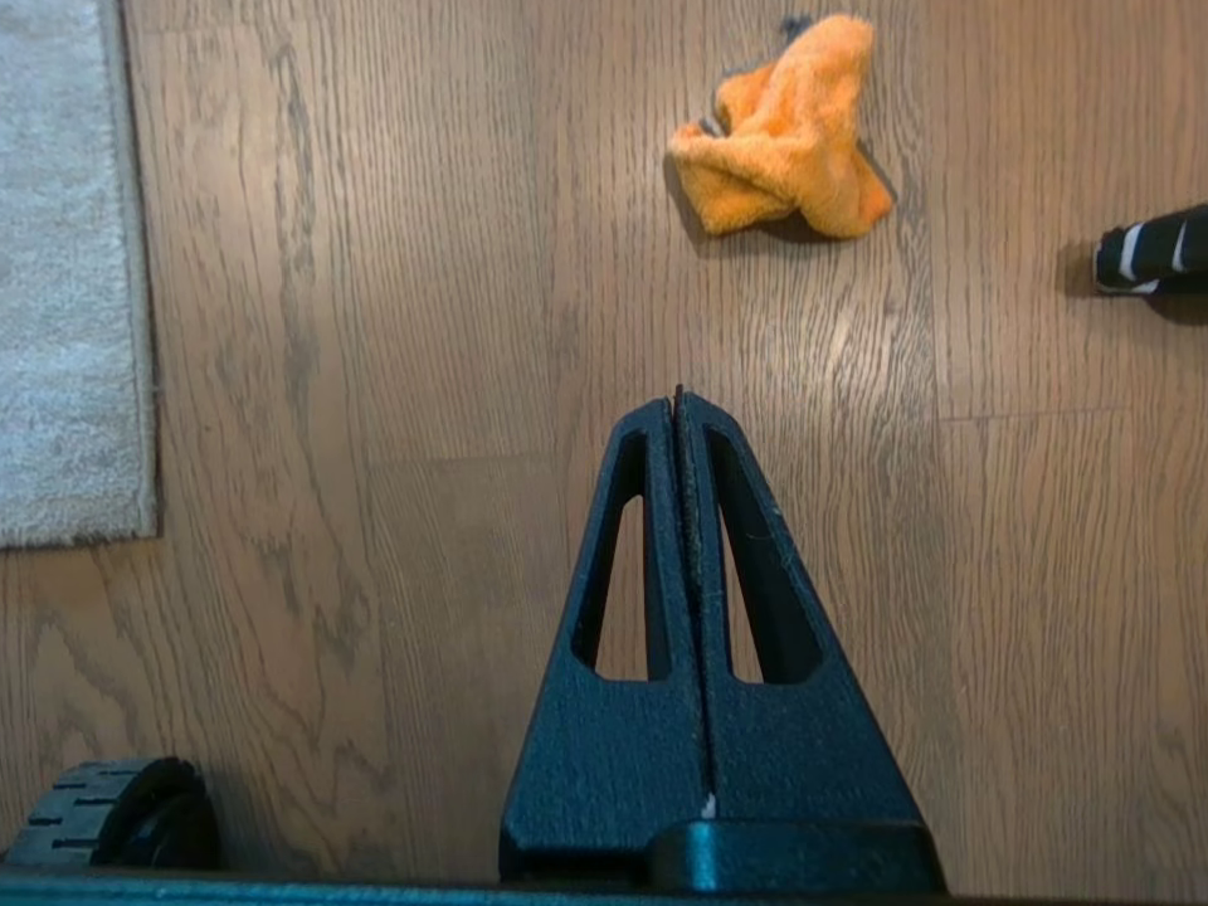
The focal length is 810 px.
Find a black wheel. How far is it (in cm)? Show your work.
Location: (116, 810)
Opposite edges: (34, 810), (215, 814)
Apparent size = √((215 − 34)² + (814 − 810)²) = 181 px
True size ≈ 11.2 cm
Distance from the camera = focal length × true size / apparent size = 810 × 11.2 / 181 = 50.1 cm
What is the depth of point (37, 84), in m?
0.528
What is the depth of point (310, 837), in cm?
55.4
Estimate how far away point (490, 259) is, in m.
0.530
